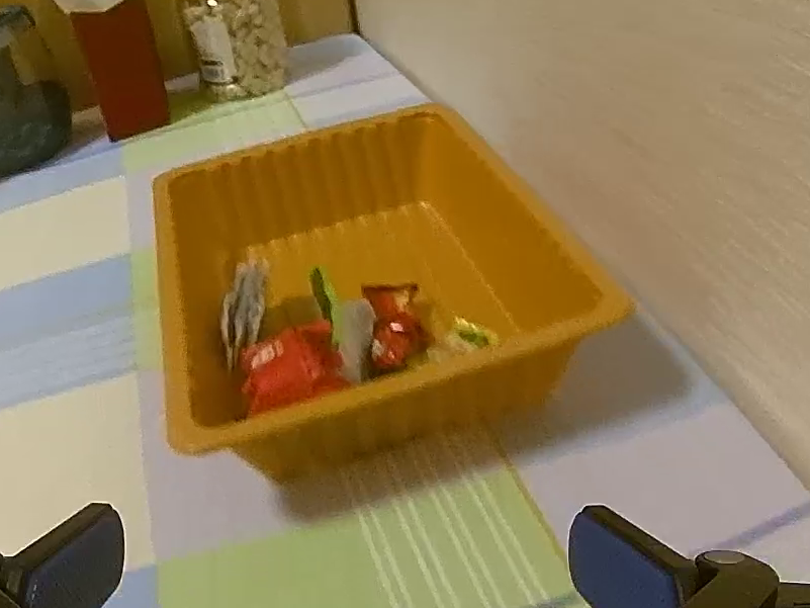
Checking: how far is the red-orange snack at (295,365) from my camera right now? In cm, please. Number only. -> 34.0
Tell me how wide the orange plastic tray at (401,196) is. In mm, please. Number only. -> 214
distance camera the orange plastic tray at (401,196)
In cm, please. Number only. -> 54.3
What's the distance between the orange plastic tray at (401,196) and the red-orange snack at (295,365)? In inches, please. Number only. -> 9.5
